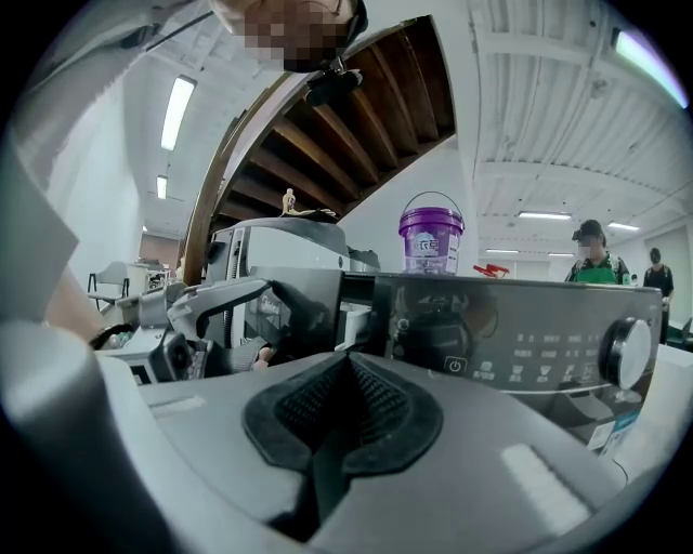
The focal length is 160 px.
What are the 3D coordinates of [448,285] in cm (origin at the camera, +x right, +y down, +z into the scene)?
(8.2, 1.1, 12.6)

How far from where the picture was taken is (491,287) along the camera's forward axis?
0.107 m

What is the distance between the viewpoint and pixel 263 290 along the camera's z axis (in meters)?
0.161

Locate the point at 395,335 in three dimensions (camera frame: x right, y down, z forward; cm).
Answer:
(4.2, 6.1, 14.6)

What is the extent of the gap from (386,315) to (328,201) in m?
1.731

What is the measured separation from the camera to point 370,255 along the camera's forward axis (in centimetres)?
131.4

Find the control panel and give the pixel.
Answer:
[510, 324]

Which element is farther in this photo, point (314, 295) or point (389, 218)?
point (389, 218)

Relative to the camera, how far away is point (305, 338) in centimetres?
13.3

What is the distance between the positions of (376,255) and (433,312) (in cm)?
127.4

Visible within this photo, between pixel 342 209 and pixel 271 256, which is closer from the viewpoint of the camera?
pixel 271 256

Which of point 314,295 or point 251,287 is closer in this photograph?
point 314,295

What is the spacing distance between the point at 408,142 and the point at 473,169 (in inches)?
39.95

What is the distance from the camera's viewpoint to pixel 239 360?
0.144 metres

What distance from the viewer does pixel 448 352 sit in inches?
4.65

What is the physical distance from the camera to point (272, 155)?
3.427 ft

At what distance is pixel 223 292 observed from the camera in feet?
0.433

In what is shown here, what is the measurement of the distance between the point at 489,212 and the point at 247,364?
435.2 cm
